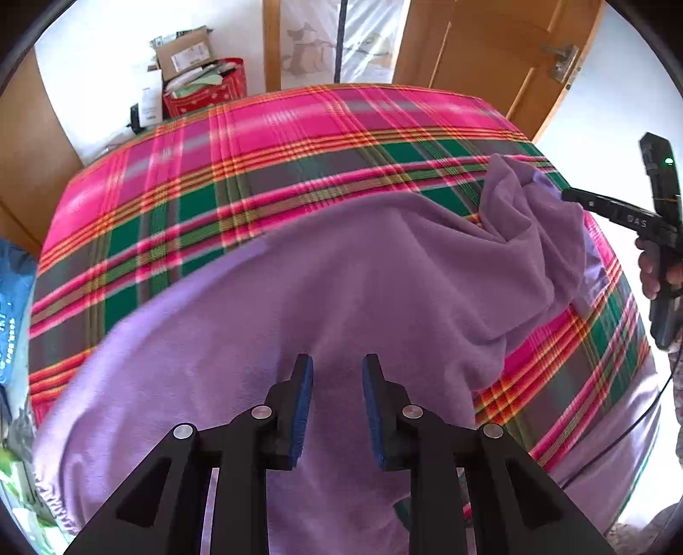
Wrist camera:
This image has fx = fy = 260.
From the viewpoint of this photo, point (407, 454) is 6.4 centimeters away.
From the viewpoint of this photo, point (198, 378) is 12.9 centimeters away.
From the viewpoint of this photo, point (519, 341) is 16.2 centimeters away.
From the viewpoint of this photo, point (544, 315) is 17.5 centimeters away.
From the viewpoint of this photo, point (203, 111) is 26.0 centimeters away.
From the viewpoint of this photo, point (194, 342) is 13.7 centimeters away.
